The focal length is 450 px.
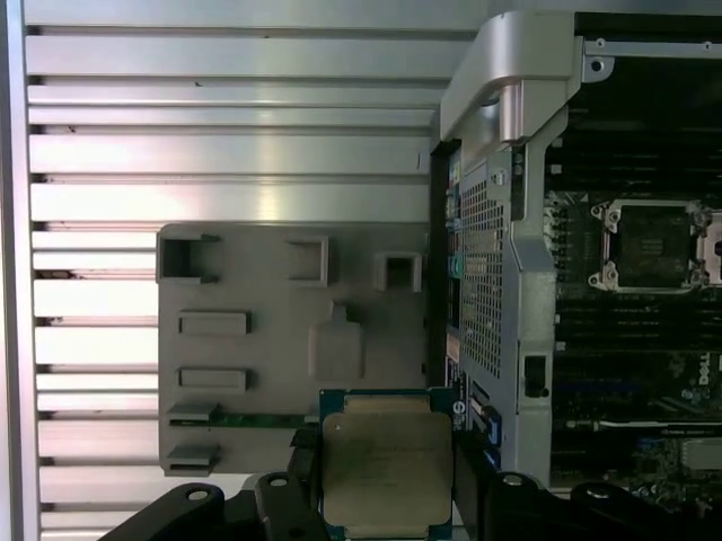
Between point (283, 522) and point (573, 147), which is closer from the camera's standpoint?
point (283, 522)

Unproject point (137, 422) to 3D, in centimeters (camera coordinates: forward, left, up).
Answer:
(37.4, 18.9, -12.4)

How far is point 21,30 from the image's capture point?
358 millimetres

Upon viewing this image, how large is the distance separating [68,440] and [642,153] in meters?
0.531

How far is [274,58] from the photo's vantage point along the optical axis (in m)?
0.364

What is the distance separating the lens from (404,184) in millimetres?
371

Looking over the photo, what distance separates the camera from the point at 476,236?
0.282m

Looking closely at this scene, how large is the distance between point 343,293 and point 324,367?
0.465 feet

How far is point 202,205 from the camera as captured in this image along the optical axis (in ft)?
1.204

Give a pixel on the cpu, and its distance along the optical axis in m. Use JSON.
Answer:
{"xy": [387, 469], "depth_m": 0.142}

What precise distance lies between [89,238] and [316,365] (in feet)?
0.840

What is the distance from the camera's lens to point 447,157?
1.155ft

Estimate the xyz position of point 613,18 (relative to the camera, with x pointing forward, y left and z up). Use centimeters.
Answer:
(20.1, -11.5, 11.8)

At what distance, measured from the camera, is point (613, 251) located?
0.357 metres

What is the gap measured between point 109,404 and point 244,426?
123 millimetres

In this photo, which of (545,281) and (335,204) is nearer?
(545,281)

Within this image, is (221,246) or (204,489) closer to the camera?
(204,489)

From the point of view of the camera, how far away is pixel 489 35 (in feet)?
0.686
